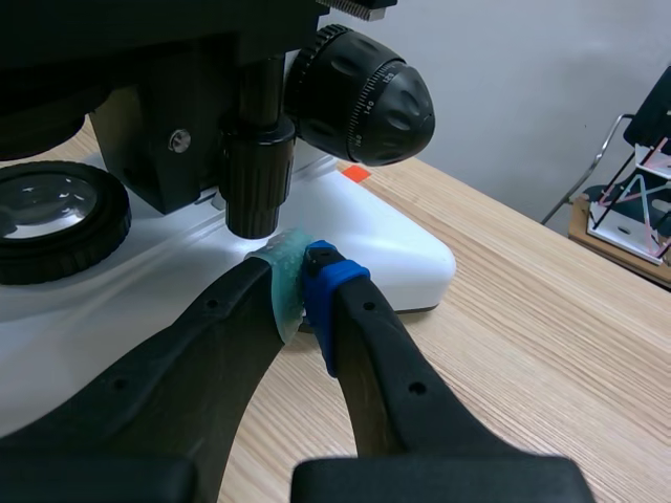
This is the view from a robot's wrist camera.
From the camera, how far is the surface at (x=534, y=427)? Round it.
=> around 22 cm
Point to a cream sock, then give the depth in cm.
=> not in the image
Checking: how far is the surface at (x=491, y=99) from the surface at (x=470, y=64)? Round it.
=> around 11 cm
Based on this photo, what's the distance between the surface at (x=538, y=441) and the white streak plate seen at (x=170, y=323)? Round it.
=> not in frame
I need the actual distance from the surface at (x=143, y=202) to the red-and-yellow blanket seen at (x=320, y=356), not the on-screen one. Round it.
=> not in frame
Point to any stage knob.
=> (x=254, y=178)
